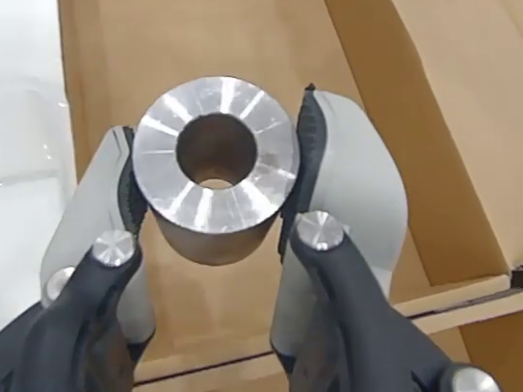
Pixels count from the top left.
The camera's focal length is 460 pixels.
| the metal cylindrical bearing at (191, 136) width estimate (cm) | 4 |
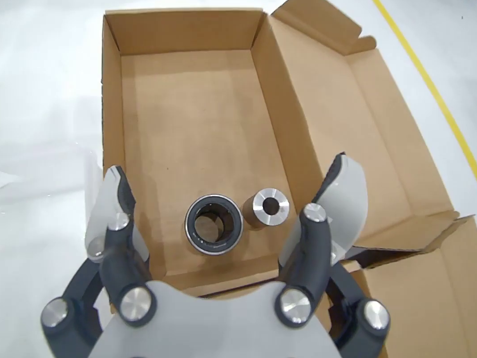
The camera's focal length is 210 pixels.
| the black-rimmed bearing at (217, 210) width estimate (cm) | 5 |
